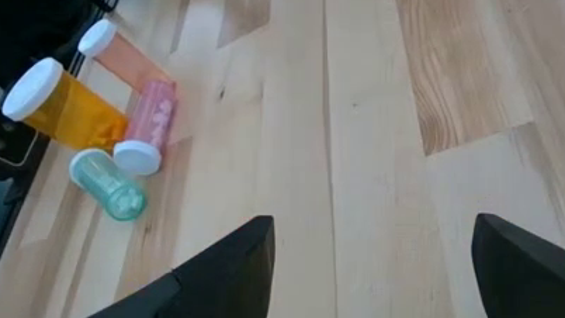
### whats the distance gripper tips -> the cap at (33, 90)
Something like 10.2 inches.

